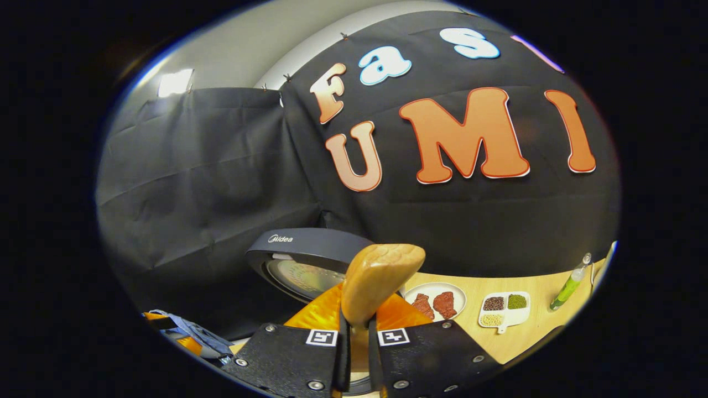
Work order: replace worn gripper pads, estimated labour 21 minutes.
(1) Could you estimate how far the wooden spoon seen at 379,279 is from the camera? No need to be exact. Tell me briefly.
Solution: The wooden spoon seen at 379,279 lies at roughly 8 centimeters from the camera.
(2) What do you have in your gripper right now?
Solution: I'm holding a wooden object that looks like a handle or utensil.
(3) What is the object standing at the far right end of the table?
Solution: A bottle with green liquid
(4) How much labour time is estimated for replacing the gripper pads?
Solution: 21 minutes
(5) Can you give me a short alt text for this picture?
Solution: Fisheye view of a gripper at a table set with cooking items, in front of a black backdrop with large colorful letters.
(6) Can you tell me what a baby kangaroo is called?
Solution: A baby kangaroo is called a joey.
